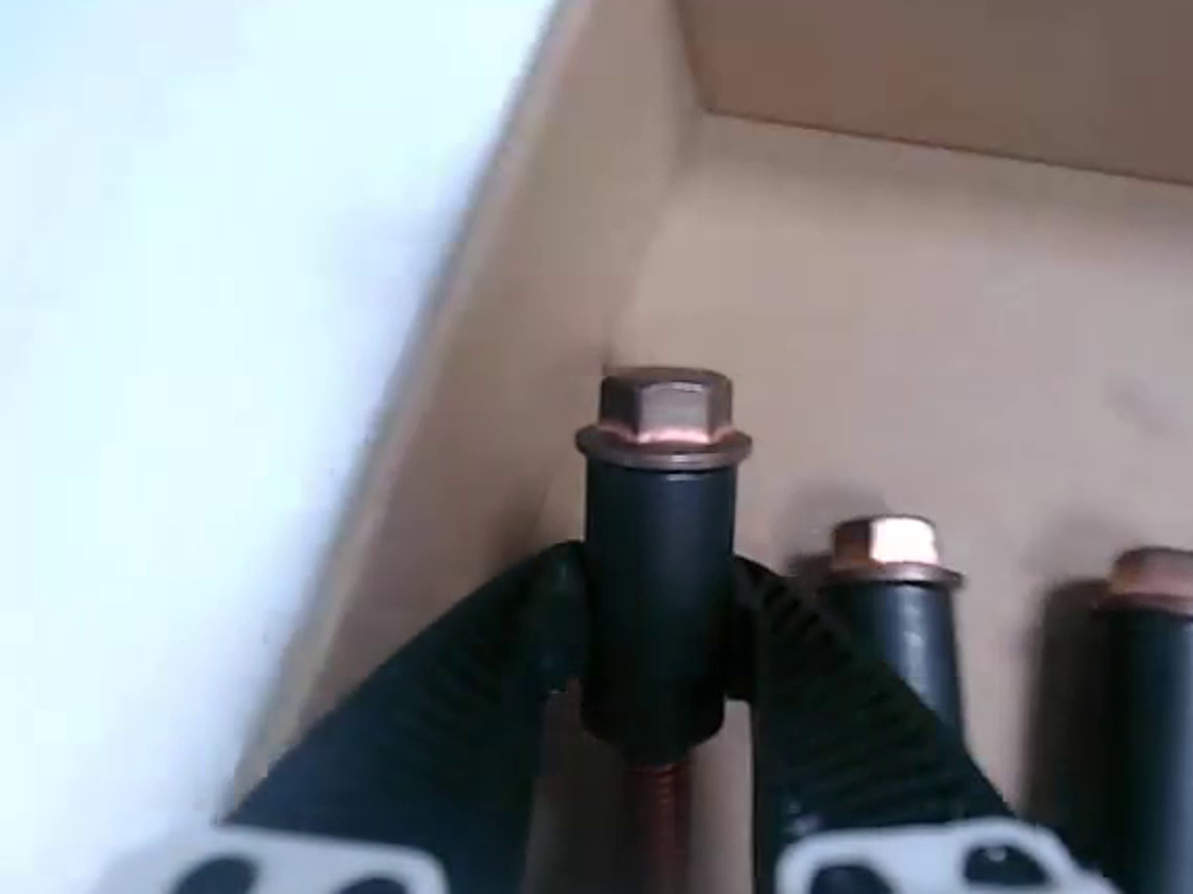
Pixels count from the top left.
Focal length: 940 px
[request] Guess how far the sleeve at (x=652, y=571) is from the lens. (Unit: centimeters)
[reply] 11.9 cm
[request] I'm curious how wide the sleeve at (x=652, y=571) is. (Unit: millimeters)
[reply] 19 mm
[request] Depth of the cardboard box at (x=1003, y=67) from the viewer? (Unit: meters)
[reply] 0.149 m
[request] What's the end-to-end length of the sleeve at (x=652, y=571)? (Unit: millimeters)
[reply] 51 mm
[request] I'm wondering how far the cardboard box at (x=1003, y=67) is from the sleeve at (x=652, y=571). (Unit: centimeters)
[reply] 9.8 cm
